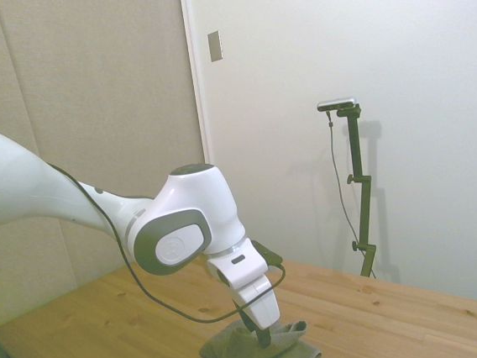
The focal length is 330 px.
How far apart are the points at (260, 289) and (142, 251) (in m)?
0.177
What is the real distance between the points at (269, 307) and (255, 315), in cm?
2.3
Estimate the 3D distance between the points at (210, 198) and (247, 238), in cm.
9.9
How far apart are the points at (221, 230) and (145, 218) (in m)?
0.112
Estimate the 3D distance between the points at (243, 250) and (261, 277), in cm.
4.9
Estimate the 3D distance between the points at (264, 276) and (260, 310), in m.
0.048
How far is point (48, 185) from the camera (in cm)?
42.5
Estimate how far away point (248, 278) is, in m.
0.473
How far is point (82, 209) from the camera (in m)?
0.494
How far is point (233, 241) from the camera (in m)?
0.503
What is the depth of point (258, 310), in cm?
47.7
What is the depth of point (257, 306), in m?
0.477
